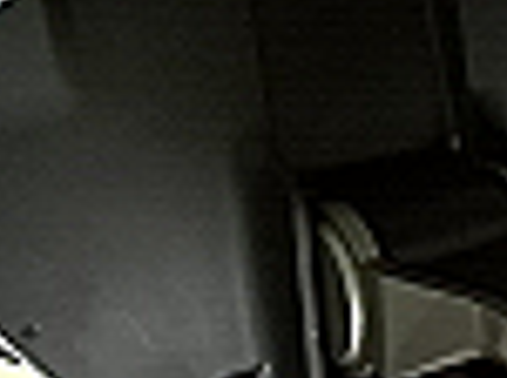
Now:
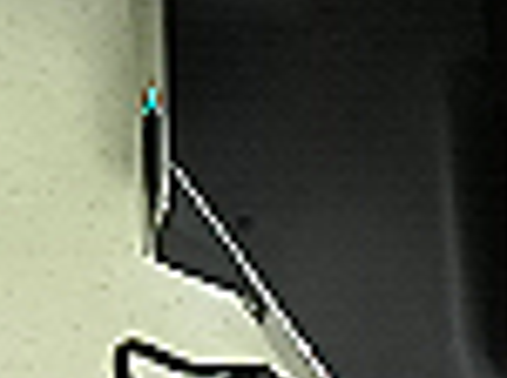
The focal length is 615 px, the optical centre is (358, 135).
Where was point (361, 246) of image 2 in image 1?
[154, 331]
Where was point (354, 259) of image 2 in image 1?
[149, 345]
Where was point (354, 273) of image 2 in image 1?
[150, 358]
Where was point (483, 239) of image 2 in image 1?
[273, 304]
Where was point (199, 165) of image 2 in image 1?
out of view
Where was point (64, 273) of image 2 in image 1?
out of view
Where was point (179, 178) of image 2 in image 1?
out of view
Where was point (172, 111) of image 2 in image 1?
out of view
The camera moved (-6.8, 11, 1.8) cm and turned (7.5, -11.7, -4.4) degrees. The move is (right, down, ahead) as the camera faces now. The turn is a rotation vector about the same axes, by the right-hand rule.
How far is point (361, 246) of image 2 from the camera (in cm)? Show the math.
Same point in image 1: (154, 331)
Lens distortion: small
With the camera's turn undone = (154, 331) rotated by (-7.5, 11.7, 4.4) degrees = (263, 400)
Parallax in y = 400 - 246 = 154 px
Pixels from centre = 400 - 135 = 265 px
Depth = (focal length * move down - pixels from centre * move ahead) / parallax = (615 * 11 - 265 * 1.8) / 154 = (6765 - 477) / 154 = 6288 / 154 = 40.8 cm
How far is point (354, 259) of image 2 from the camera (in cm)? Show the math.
Same point in image 1: (149, 345)
Lens distortion: small
With the camera's turn undone = (149, 345) rotated by (-7.5, 11.7, 4.4) degrees = (256, 414)
Parallax in y = 414 - 259 = 155 px
Pixels from centre = 414 - 135 = 279 px
Depth = (focal length * move down - pixels from centre * move ahead) / parallax = (615 * 11 - 279 * 1.8) / 155 = (6765 - 502.2) / 155 = 6262.8 / 155 = 40.4 cm
